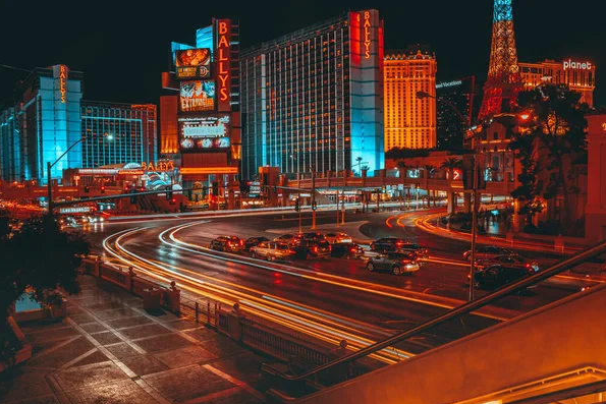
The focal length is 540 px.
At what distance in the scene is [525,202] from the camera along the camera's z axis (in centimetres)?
5477

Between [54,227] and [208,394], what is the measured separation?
7.84 metres

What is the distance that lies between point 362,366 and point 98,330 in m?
11.2

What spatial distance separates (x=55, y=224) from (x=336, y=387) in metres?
11.7

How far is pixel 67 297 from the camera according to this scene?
973 inches

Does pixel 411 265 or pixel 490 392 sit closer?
pixel 490 392

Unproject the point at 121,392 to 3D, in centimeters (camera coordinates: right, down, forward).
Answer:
(-447, 470, 1319)

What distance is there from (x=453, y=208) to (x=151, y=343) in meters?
63.6

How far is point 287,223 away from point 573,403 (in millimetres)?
66112

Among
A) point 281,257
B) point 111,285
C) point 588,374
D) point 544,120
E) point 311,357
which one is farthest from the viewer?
point 544,120

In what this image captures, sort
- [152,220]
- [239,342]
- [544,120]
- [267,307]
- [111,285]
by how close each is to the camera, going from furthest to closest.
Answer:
[152,220], [544,120], [111,285], [267,307], [239,342]

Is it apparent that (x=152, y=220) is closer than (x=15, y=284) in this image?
No

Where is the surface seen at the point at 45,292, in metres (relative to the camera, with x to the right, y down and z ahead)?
(-8.07, 2.84, 16.77)

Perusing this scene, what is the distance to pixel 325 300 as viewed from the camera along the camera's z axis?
24.0 m

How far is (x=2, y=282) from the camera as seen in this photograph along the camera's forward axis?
14958mm

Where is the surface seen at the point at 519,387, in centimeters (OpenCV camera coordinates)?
(252, 215, 622)

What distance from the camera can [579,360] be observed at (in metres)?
5.70

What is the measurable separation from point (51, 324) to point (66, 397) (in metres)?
7.70

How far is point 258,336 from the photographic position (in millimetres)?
16104

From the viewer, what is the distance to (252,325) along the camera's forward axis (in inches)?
649

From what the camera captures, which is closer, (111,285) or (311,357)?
(311,357)

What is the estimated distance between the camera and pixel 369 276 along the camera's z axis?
30874 mm

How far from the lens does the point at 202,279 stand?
30.2m
